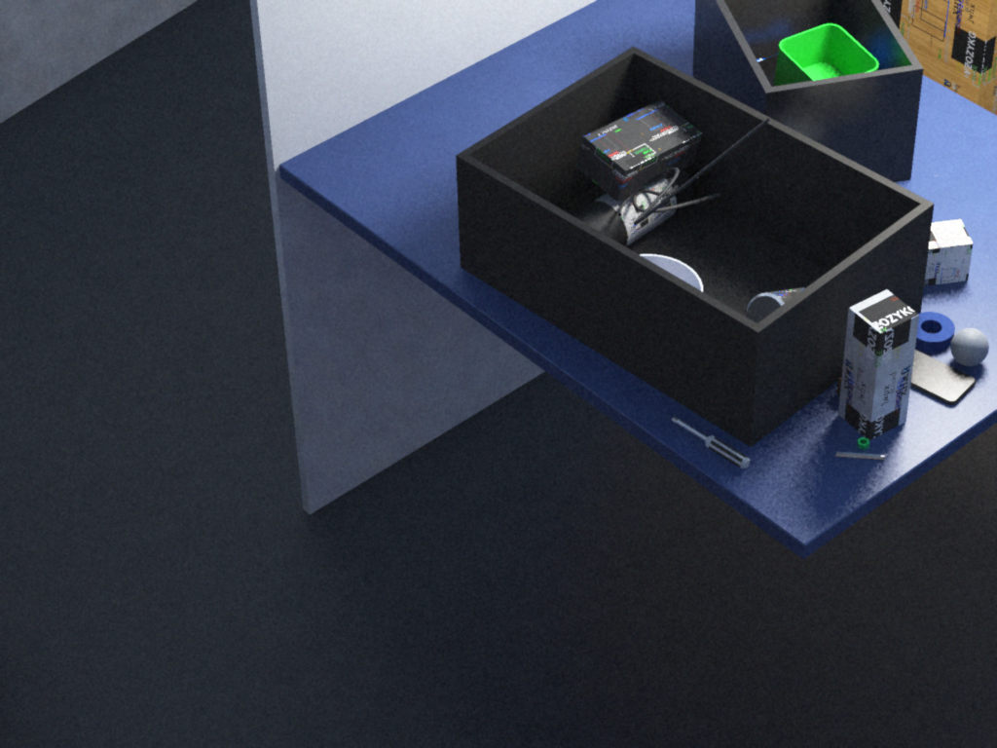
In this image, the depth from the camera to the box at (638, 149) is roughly 3.81 metres.
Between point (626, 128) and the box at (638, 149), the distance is 0.05 metres.
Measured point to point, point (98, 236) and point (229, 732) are 1.44 metres apart.
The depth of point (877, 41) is 4.01 metres.
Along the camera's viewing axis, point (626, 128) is 3.84 metres out.
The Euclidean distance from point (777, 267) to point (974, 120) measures 0.53 metres.
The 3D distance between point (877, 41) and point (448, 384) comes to 1.15 metres.
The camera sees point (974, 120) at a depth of 4.13 metres.
